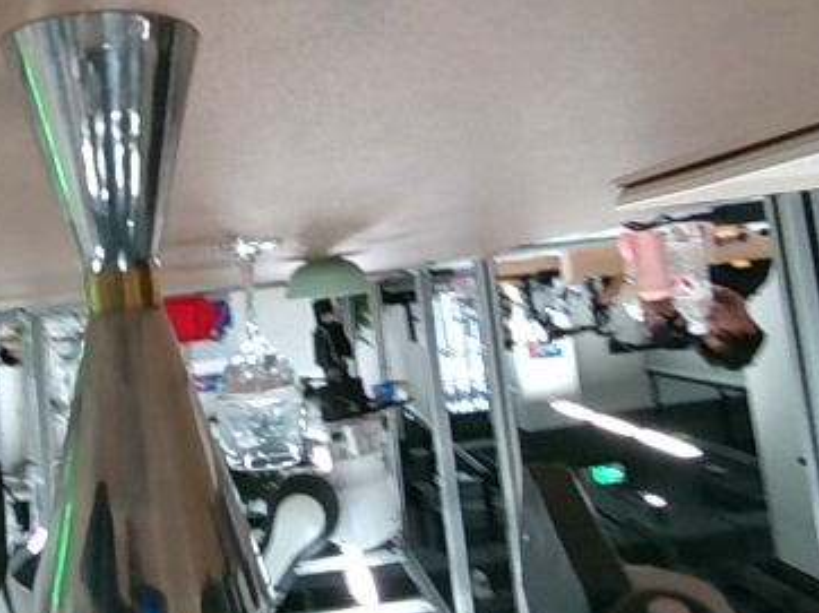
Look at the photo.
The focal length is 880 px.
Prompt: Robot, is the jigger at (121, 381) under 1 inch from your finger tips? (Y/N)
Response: N.

